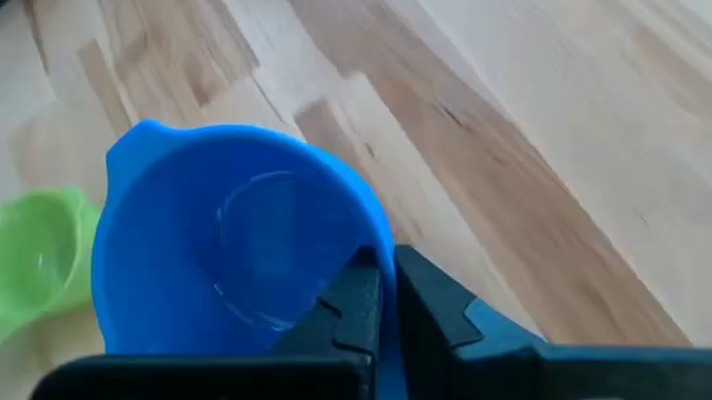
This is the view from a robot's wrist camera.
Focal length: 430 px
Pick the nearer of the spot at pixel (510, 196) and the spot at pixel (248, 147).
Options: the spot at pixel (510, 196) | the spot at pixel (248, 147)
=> the spot at pixel (248, 147)
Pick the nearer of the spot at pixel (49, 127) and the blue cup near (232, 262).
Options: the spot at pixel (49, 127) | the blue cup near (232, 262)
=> the blue cup near (232, 262)
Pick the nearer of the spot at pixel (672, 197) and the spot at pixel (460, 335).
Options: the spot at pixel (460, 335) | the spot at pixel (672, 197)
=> the spot at pixel (460, 335)
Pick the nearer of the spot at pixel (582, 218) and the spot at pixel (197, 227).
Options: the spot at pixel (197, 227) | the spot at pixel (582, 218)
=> the spot at pixel (197, 227)
